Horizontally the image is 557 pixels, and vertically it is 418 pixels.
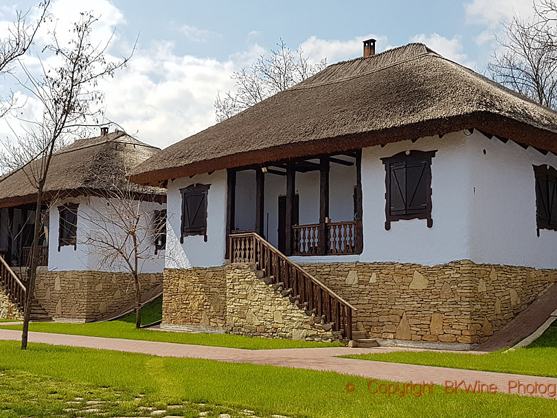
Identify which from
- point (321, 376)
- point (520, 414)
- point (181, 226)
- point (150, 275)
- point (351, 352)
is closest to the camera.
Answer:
point (520, 414)

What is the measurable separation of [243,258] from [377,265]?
3.36 metres

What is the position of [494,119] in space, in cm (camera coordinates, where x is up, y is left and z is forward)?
(157, -378, 1176)

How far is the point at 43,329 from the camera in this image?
16.4 metres

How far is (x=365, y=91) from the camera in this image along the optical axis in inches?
582

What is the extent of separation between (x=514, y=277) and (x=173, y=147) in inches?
366

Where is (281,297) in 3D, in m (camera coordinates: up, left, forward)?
(-1.88, -0.06, 14.07)

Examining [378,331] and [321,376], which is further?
[378,331]

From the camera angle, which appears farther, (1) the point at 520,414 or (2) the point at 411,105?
(2) the point at 411,105

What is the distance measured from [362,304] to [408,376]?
18.1 ft

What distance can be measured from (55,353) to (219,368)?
11.1 feet

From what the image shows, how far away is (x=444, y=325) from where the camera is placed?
12.2 m

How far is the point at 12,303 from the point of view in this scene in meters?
21.2

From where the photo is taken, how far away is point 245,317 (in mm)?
14802

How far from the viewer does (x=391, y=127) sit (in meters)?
12.4

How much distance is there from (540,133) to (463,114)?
7.25 ft

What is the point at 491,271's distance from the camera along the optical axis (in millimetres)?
12637

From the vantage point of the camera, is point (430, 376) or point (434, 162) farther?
point (434, 162)

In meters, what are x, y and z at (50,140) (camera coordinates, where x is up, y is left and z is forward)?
(1.11, 3.71, 10.55)

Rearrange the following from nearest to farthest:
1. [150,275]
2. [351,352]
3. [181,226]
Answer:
1. [351,352]
2. [181,226]
3. [150,275]

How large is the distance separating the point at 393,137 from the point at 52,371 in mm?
7577

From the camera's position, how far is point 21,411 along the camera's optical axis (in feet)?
18.7

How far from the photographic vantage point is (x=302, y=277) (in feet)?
46.0
